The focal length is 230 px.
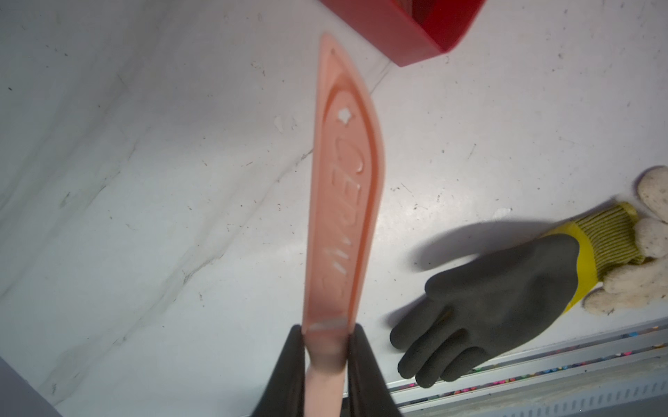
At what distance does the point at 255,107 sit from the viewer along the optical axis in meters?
0.168

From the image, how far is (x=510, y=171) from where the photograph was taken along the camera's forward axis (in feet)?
0.629

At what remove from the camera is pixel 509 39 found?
159 millimetres

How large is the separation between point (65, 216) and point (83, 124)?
77mm

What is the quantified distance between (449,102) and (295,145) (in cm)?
11.7

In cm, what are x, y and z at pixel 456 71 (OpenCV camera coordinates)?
(9.0, -8.9, 16.5)

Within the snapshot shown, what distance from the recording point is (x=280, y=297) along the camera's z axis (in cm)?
22.7

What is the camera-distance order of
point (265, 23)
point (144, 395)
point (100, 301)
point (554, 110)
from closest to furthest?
1. point (265, 23)
2. point (554, 110)
3. point (100, 301)
4. point (144, 395)

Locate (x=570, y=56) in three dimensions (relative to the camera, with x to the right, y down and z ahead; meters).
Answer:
(0.170, -0.099, 0.164)

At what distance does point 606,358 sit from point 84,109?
22.26 inches

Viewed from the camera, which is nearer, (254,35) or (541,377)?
(254,35)

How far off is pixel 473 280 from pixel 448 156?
93mm

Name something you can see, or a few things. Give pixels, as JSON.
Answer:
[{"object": "salmon pink knife", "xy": [343, 202]}]

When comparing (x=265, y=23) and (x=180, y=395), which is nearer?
(x=265, y=23)

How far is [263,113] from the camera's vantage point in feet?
0.556

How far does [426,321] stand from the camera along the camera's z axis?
0.223m

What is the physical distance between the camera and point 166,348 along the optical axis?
0.245m

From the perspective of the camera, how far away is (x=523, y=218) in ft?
0.681
